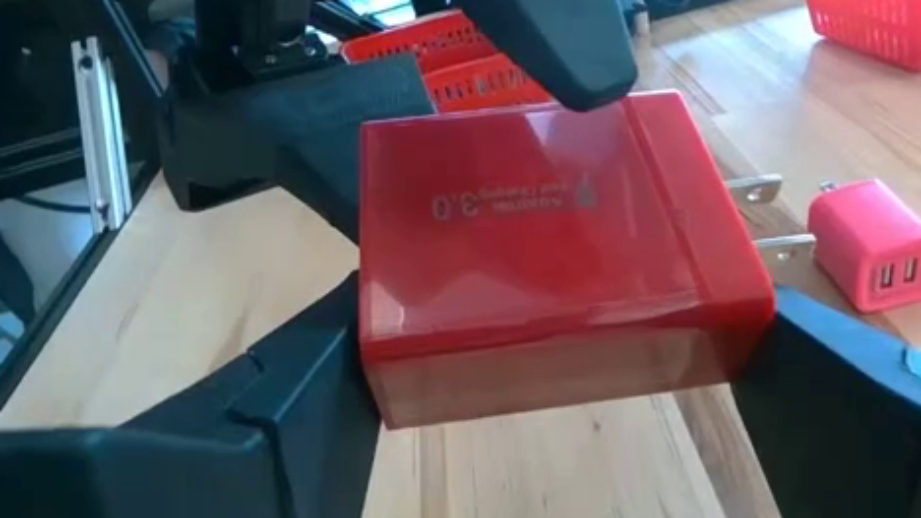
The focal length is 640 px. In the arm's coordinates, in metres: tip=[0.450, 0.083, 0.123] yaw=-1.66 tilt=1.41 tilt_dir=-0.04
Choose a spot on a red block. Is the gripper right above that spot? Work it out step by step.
Red block: pixel (542, 255)
Spot straight below the gripper: (568, 290)
Gap right in the picture ~ -0.001 m
Gap up in the picture ~ -0.013 m (measured in the arm's xy plane; from this camera angle, the point appears above the landing spot)
Picture right, in the arm's axes = (cos(yaw), sin(yaw)) = (cos(-1.66), sin(-1.66)) = (-0.089, -0.996)
Picture up, in the arm's axes = (-sin(yaw), cos(yaw)) = (0.996, -0.089)
Move = gap right * picture right + gap up * picture up = -0.001 * (-0.089, -0.996) + (-0.013) * (0.996, -0.089) = (-0.013, 0.002) m
Goal = tip + move = (0.450, 0.083) + (-0.013, 0.002) = (0.437, 0.085) m
Distance to move = sqrt((-0.013)**2 + 0.002**2) = 0.013 m
Lined up (within 0.02 m)? 0.013 < 0.02, so yes
